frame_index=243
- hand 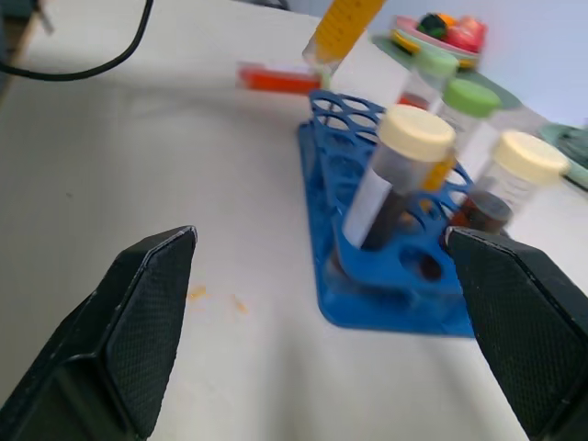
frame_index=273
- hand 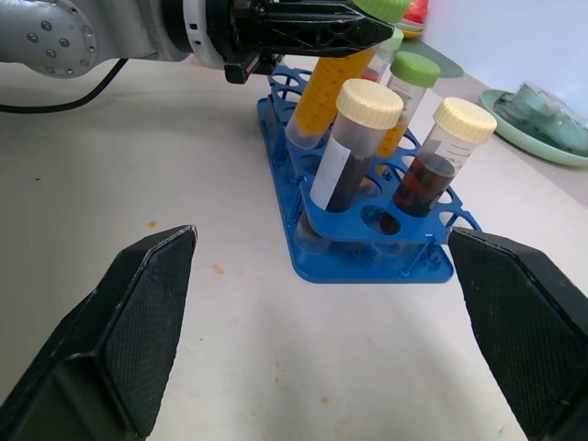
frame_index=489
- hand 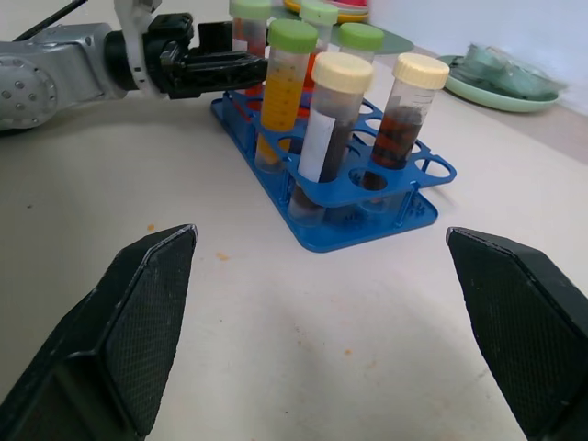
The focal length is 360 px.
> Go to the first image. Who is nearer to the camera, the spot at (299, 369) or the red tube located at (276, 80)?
Of the spot at (299, 369) and the red tube located at (276, 80), nearest the camera position is the spot at (299, 369).
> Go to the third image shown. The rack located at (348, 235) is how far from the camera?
The camera is separated from the rack located at (348, 235) by 26.3 cm.
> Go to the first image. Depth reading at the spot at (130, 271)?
The camera sees the spot at (130, 271) at a depth of 6.7 cm.
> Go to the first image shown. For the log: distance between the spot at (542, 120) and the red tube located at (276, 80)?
The distance from the spot at (542, 120) to the red tube located at (276, 80) is 49.6 cm.
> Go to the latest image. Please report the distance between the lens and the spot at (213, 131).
The distance between the lens and the spot at (213, 131) is 35.8 cm.
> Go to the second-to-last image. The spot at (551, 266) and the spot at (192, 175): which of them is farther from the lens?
Out of the spot at (551, 266) and the spot at (192, 175), the one further from the camera is the spot at (192, 175).
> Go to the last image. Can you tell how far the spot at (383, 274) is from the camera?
The camera depth at the spot at (383, 274) is 24.4 cm.
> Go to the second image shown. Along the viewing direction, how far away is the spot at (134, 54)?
The distance between the lens and the spot at (134, 54) is 24.7 cm.
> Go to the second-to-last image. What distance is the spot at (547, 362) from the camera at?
In camera coordinates, the spot at (547, 362) has a depth of 6.4 cm.
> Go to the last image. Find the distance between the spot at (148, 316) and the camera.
The range from the camera to the spot at (148, 316) is 6.9 cm.
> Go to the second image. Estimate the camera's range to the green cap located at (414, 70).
Seen from the camera, the green cap located at (414, 70) lies at a depth of 25.2 cm.
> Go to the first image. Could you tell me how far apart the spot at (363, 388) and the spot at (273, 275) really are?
The actual distance between the spot at (363, 388) and the spot at (273, 275) is close to 8.4 cm.
